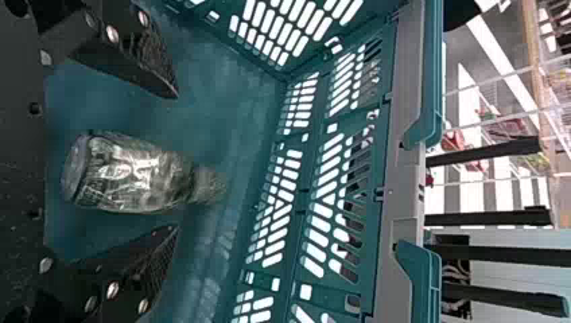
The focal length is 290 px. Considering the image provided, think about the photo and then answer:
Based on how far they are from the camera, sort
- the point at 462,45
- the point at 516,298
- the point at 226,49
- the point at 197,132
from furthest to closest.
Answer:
the point at 462,45 > the point at 516,298 > the point at 226,49 > the point at 197,132

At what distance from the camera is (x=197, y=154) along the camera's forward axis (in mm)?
361

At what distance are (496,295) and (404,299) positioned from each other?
49.78 inches

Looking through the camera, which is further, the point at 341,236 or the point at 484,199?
the point at 484,199

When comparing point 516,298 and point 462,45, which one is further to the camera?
point 462,45

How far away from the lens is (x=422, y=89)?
25.0cm

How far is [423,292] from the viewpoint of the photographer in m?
0.184

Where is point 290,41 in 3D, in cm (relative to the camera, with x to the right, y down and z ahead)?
(0.0, -15.9, 38.8)

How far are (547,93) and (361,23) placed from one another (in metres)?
1.548

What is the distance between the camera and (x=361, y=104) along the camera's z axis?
301mm

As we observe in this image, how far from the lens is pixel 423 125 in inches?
9.16

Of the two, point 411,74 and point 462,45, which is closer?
point 411,74

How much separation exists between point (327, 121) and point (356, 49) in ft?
0.314

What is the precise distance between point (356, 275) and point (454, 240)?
5.519 ft

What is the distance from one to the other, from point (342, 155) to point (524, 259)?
37.48 inches

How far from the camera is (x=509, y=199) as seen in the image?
10.469ft

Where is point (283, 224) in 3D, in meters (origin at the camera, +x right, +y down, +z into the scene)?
(-0.007, 0.073, 0.332)

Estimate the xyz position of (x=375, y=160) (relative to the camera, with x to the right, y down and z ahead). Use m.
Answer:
(0.075, 0.001, 0.258)

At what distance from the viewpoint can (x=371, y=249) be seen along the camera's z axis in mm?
226

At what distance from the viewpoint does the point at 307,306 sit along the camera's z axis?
0.837 ft

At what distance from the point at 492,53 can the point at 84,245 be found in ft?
15.057

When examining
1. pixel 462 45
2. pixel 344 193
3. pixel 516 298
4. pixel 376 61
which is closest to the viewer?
pixel 344 193

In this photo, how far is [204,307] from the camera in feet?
1.101
